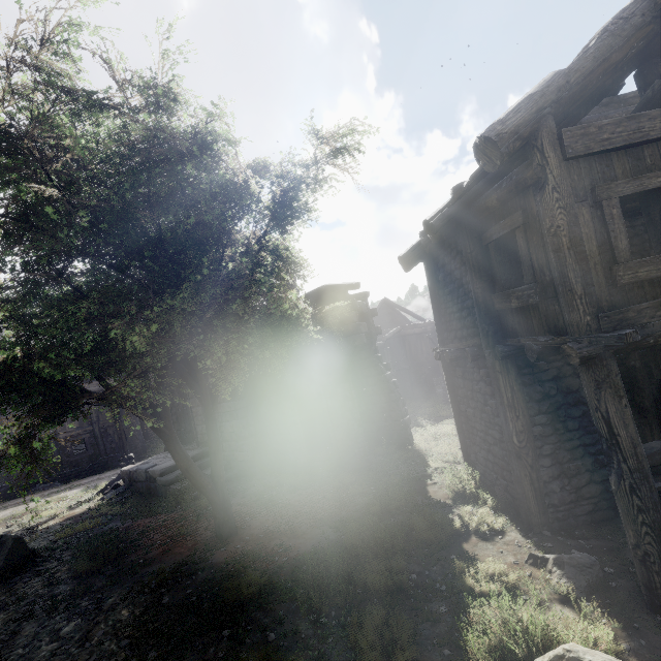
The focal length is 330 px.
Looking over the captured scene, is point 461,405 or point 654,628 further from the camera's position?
point 461,405

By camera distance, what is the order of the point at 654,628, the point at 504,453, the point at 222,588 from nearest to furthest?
the point at 654,628 < the point at 222,588 < the point at 504,453

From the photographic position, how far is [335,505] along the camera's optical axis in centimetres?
927

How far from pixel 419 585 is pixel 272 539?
154 inches

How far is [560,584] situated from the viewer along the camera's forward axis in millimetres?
4766

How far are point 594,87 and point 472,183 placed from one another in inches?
147

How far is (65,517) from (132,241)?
11.5 metres

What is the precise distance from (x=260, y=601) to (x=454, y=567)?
11.3 feet

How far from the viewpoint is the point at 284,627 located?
5184mm

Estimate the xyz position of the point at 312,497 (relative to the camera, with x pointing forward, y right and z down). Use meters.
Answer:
(10.12, -0.55, 5.11)

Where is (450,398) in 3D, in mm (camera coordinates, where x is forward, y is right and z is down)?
(9359, 3407, 1916)

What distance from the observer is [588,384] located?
15.0 ft

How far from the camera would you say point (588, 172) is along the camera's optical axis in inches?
186

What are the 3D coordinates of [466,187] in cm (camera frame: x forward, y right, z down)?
(562, 231, -243)

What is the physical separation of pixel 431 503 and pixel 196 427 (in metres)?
11.1

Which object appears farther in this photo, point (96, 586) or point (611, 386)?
point (96, 586)

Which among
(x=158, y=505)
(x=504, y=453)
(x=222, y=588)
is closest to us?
(x=222, y=588)

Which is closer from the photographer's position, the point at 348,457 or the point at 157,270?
the point at 157,270

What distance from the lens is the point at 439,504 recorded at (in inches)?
327

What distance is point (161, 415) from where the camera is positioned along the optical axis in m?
7.98

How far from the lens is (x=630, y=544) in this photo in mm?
4379

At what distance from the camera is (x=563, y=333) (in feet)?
16.5

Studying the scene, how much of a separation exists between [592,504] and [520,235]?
539 centimetres
